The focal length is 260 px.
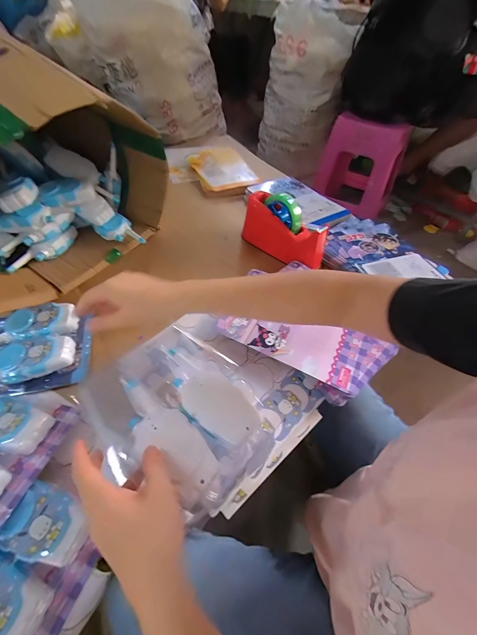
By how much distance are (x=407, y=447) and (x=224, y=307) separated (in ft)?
0.733

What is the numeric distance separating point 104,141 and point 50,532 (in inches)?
27.33

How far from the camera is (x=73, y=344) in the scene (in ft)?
1.438

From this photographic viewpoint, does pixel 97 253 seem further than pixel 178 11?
No

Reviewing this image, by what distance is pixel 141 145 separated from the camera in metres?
0.545

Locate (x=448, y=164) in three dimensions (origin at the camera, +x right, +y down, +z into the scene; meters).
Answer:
(0.961, -0.700, 1.212)

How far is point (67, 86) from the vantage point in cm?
39.8

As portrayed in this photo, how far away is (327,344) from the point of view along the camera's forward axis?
1.476 feet

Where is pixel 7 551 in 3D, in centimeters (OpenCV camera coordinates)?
(-24.8, 25.2, 28.4)

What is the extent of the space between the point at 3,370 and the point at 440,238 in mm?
1667

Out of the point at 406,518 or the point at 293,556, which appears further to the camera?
the point at 293,556

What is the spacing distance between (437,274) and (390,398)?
1.061 ft

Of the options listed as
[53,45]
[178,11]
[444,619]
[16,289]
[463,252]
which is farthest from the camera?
[463,252]

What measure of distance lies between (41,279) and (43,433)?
317 mm

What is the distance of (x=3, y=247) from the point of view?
20.60 inches

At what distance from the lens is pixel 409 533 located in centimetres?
18.7

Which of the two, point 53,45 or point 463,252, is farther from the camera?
point 463,252

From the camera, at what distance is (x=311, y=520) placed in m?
0.403

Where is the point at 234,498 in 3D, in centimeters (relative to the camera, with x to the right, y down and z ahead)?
(-0.5, 24.2, 35.3)

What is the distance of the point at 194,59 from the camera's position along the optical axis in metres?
0.855

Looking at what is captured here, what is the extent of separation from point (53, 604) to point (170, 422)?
8.59 inches

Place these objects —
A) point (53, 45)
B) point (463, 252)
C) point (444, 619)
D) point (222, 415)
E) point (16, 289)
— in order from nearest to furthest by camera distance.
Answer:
point (444, 619)
point (222, 415)
point (16, 289)
point (53, 45)
point (463, 252)

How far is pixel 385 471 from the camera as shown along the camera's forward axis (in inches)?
9.14
